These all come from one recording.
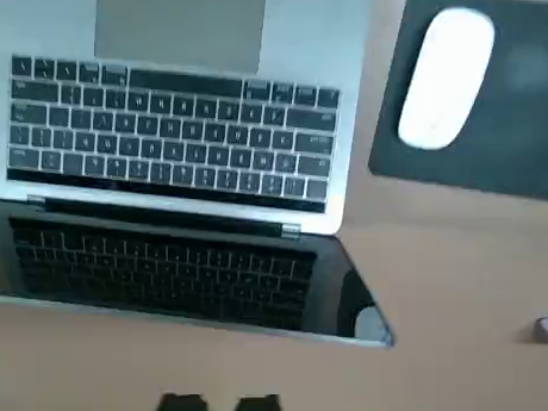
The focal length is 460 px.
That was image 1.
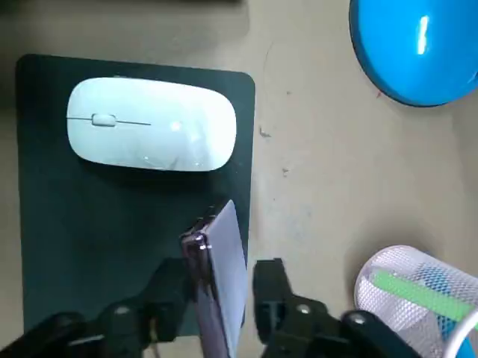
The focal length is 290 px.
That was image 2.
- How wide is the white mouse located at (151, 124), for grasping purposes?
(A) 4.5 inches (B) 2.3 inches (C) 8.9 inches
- (B) 2.3 inches
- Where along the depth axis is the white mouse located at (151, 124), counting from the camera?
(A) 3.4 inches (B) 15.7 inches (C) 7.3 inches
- (C) 7.3 inches
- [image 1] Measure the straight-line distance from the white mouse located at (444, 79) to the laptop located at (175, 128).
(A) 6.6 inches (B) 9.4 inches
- (B) 9.4 inches
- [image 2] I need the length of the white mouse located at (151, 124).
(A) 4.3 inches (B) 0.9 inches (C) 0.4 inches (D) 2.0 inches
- (A) 4.3 inches
